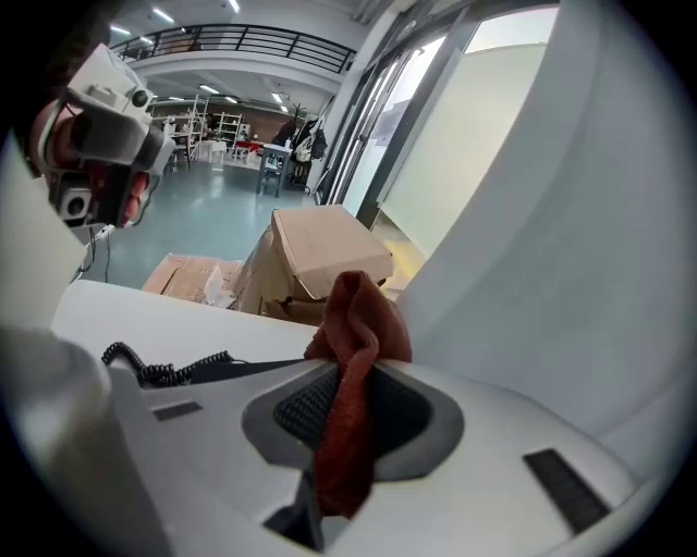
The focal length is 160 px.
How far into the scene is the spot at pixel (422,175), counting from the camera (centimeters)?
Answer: Roughly 77.5 centimeters.
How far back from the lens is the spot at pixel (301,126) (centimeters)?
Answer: Roughly 252.9 centimeters.
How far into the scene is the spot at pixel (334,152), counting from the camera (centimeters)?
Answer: Roughly 248.2 centimeters.
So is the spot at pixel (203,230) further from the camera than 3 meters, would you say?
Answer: No.
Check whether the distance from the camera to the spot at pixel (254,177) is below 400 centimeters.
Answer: Yes.
